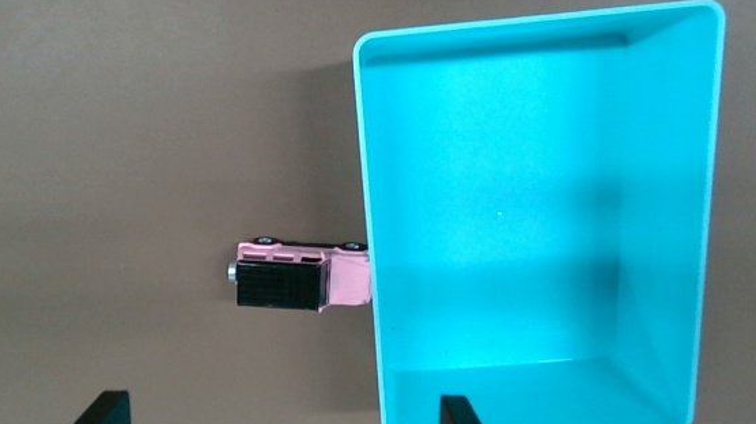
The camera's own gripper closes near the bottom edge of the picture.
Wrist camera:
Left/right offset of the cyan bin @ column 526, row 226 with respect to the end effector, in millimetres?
Close to 180 mm right.
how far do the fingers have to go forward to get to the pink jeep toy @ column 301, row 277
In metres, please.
Looks like 0.259 m.
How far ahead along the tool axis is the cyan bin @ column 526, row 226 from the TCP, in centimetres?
Around 26.9 cm to go.
